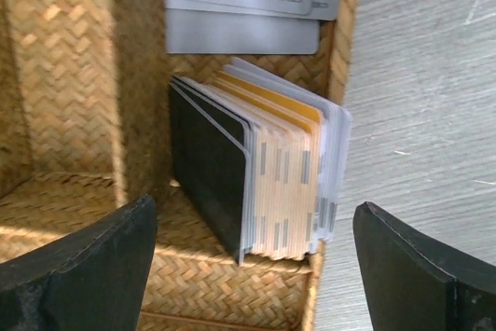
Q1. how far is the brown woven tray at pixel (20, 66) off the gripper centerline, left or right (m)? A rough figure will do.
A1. left: 0.13 metres

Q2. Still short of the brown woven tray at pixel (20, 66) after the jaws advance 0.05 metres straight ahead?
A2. yes

